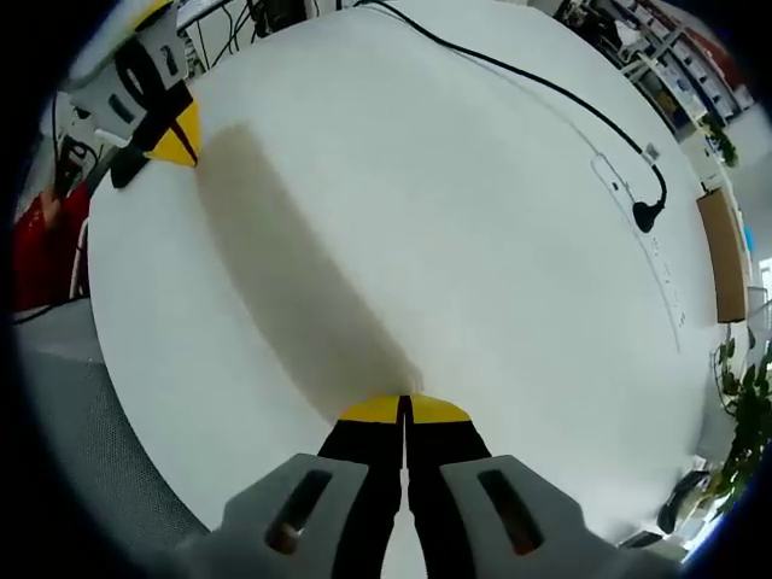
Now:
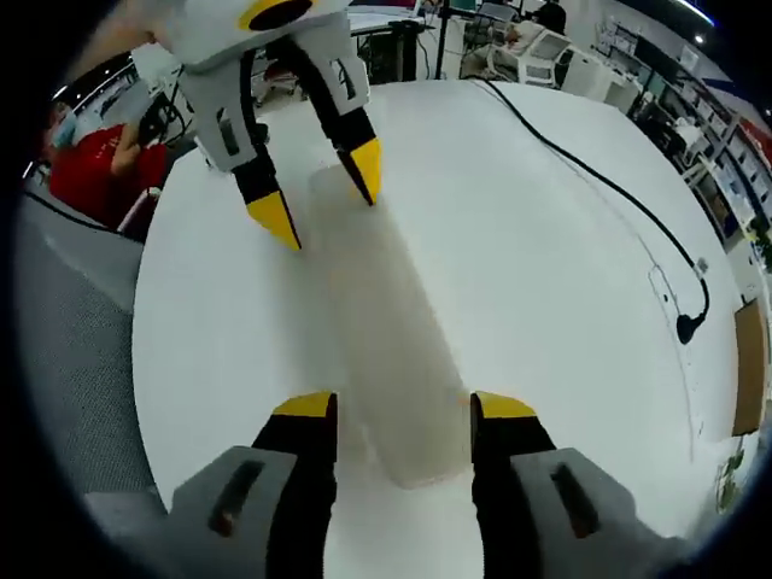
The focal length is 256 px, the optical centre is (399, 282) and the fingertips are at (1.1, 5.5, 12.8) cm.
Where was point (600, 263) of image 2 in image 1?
[535, 162]
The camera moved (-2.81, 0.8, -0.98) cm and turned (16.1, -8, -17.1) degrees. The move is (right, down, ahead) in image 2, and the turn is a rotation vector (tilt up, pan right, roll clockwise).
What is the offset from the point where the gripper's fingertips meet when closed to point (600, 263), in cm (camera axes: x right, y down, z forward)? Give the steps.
Match in image 1: (535, 162)
Lens distortion: too large to triangulate
Depth by eye ≈ 19.1 cm
Right of the camera ≈ 19.4 cm
Down from the camera ≈ -1.8 cm
From the fingertips = (right, down, depth) − fingertips = (19.4, -1.8, 19.1) − (1.1, 5.5, 12.8) = (18.3, -7.3, 6.3) cm
Between the fingers? no
